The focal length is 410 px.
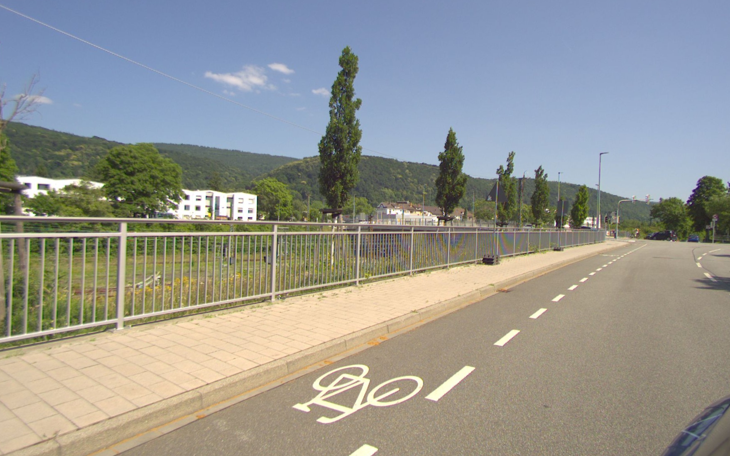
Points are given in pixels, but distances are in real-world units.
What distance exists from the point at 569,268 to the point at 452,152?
20.3ft

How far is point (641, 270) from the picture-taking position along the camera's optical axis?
14.8 meters

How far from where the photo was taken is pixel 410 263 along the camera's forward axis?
10986 mm

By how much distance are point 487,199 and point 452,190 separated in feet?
7.43

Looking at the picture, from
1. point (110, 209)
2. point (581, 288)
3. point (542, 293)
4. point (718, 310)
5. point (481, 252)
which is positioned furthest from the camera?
point (110, 209)

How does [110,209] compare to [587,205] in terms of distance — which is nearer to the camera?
[587,205]

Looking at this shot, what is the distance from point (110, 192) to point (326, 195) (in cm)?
7977

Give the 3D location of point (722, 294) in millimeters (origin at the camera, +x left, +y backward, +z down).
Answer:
(-8228, -9521, 1475)

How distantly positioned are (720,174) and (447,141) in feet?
285

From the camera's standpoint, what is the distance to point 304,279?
30.0 feet

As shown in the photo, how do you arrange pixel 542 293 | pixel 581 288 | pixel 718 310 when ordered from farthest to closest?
pixel 581 288
pixel 542 293
pixel 718 310

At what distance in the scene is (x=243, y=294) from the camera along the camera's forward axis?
7391mm

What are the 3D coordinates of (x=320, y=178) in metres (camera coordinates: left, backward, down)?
(1.21, -11.19, -1.28)

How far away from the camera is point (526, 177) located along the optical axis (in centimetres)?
5526

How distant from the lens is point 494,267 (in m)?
13.5

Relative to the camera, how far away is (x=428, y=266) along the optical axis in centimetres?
1390

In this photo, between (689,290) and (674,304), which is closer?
(674,304)

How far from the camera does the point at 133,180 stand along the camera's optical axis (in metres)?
76.8

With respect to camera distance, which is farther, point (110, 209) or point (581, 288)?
point (110, 209)

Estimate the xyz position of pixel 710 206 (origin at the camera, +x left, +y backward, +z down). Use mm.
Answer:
(-53998, -64586, -3307)

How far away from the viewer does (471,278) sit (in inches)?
421

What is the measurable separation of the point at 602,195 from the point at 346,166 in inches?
1620

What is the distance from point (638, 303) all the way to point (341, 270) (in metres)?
6.37
